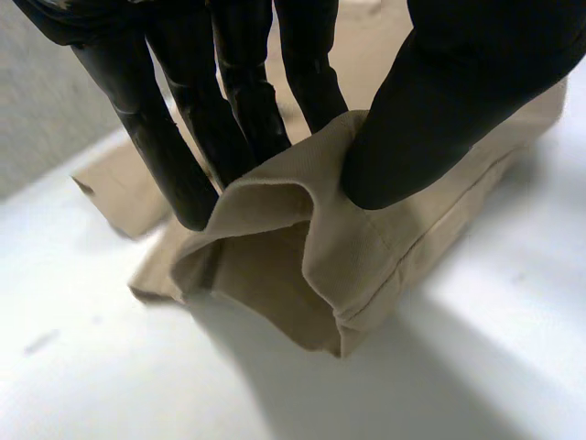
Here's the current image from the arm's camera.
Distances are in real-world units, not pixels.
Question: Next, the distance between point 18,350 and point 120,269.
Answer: 0.088 m

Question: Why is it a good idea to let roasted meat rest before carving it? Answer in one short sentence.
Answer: Resting helps the meat keep more of its juices when it is cut.

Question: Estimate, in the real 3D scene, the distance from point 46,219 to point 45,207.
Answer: About 0.048 m, straight-line.

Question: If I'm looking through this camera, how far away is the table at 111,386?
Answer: Roughly 0.212 m from the viewpoint.

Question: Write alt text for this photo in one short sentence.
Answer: A black robotic hand touches a folded piece of fabric on a pale surface.

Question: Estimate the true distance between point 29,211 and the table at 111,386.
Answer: ~0.426 m

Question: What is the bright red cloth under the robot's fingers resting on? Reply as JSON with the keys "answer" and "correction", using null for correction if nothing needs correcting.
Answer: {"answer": "a white surface", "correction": "The cloth is tan, not bright red."}

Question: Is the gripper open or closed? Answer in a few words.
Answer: Partly closed, around the fabric.

